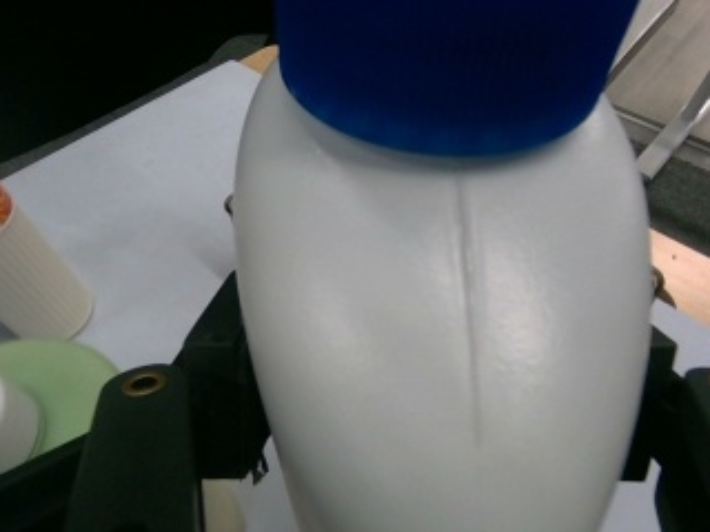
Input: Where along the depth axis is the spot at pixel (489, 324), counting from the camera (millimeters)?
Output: 62
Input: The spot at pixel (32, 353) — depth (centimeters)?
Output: 15.5
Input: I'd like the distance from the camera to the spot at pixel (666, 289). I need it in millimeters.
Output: 413
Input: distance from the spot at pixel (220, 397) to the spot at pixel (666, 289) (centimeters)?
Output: 44.6
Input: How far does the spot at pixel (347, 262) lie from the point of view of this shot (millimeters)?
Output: 66
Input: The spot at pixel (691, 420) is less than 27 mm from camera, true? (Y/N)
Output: N
